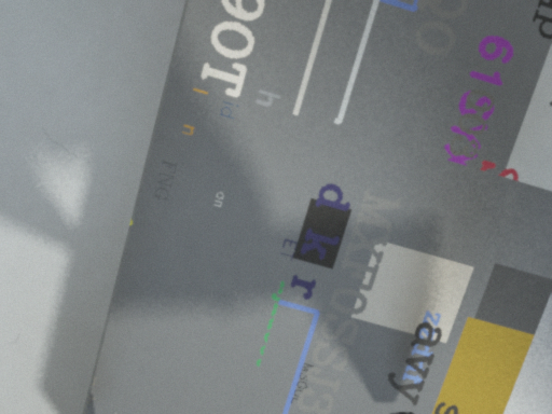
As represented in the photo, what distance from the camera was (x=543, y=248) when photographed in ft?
0.378

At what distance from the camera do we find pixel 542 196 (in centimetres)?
11.3

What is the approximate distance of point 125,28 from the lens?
0.147 metres

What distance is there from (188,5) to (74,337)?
110mm

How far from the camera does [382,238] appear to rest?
114 millimetres

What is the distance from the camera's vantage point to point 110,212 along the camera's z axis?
6.13 inches

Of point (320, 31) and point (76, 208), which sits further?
point (76, 208)

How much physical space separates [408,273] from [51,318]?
0.367 ft

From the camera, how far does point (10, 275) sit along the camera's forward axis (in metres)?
0.158

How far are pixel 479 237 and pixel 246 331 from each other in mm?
57

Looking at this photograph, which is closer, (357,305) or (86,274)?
(357,305)

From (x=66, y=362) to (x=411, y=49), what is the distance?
13.8 centimetres

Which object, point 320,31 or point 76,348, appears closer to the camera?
point 320,31

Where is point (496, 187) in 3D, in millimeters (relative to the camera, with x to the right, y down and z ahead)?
(48, -4, 113)

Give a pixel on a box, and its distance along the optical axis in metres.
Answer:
(339,212), 0.113 metres

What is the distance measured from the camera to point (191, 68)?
10.7 centimetres

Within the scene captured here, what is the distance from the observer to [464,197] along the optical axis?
0.113m

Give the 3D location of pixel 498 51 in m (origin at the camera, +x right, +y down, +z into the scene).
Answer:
(0.047, -0.033, 0.108)
